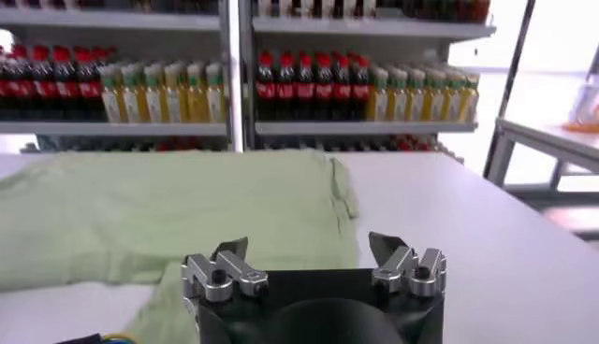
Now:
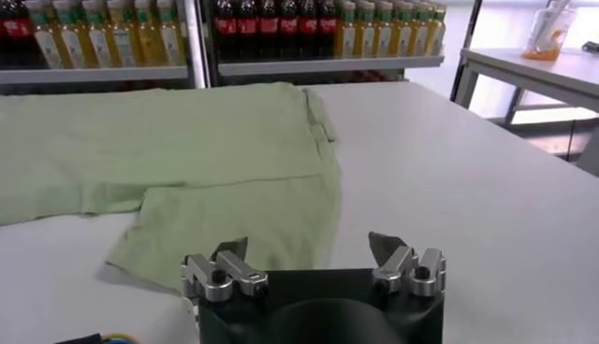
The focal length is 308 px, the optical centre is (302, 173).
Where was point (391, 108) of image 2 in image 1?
[418, 183]
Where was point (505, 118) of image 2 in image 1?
[550, 184]
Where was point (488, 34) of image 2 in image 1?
[526, 99]
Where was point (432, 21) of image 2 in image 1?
[466, 90]
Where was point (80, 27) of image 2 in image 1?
[139, 89]
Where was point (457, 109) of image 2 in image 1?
[487, 188]
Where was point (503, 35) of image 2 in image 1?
[542, 100]
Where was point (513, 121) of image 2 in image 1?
[559, 188]
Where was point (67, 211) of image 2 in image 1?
[95, 278]
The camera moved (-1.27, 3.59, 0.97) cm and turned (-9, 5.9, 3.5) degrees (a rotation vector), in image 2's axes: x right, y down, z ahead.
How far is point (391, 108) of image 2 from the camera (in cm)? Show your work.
Match in image 1: (418, 183)
Lens distortion: small
Without the rotation = (418, 183) rotated by (9, -5.9, -3.5) degrees = (383, 129)
Disparity in y = 129 − 108 = 21 px
Pixels from centre = 129 − 173 = -44 px
Depth = (focal length × move down − pixels from centre × move ahead) ÷ disparity = (308 × 3.59 − (-44) × 0.97) ÷ 21 = (1105.72 − (-42.68)) ÷ 21 = 1148.4 ÷ 21 = 54.7 cm
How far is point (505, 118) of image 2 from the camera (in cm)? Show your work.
Match in image 1: (550, 184)
Lens distortion: small
Without the rotation = (550, 184) rotated by (9, -5.9, -3.5) degrees = (502, 123)
Disparity in y = 123 − 118 = 5 px, too small to triangulate
Depth ≈ 233.8 cm
